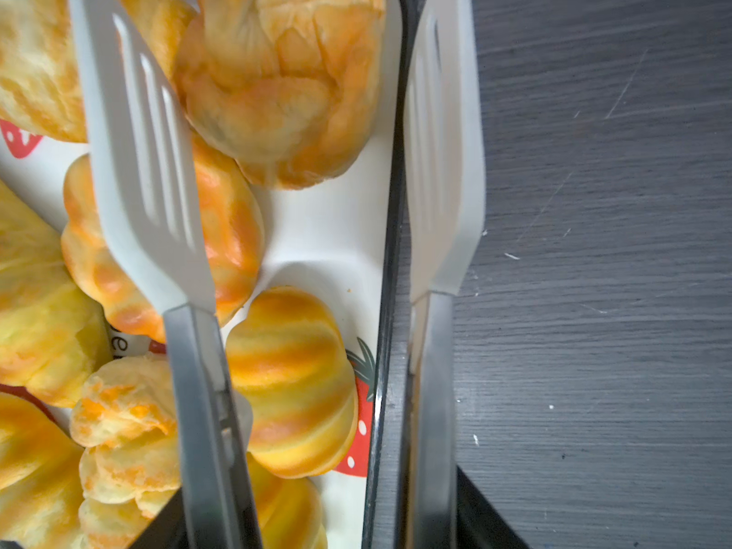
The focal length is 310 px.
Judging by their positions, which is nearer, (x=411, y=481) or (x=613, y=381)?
(x=411, y=481)

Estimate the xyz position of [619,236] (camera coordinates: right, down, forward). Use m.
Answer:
(0.119, -0.017, 0.164)

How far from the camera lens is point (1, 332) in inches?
4.84

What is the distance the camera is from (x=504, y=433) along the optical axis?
0.599 feet

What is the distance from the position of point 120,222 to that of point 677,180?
0.217m

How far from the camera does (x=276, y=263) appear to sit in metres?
0.163

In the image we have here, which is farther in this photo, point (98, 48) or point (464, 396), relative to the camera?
point (464, 396)

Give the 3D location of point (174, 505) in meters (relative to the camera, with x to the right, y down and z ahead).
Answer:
(-0.041, 0.047, 0.061)

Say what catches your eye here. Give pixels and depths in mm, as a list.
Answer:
- swirl bun [284, 95]: 108 mm

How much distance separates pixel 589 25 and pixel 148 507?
0.298 m

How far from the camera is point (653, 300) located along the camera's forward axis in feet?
0.555

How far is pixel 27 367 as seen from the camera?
0.439 ft

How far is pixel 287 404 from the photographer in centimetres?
12.6

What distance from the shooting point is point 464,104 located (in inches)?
2.68

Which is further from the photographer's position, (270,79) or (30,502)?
(30,502)

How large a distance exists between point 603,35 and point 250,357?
0.665ft

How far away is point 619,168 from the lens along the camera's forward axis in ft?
0.521
